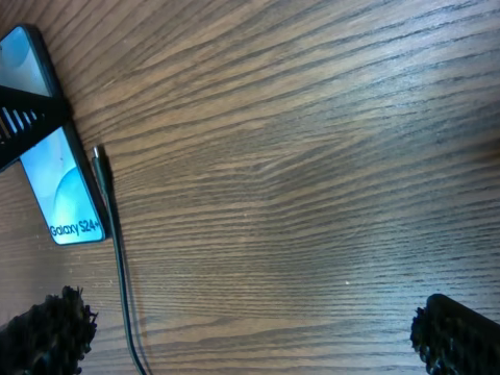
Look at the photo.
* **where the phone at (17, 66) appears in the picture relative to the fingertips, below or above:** above
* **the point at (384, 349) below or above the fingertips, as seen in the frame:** below
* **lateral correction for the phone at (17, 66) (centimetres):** left 17.1
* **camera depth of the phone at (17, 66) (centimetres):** 23.3
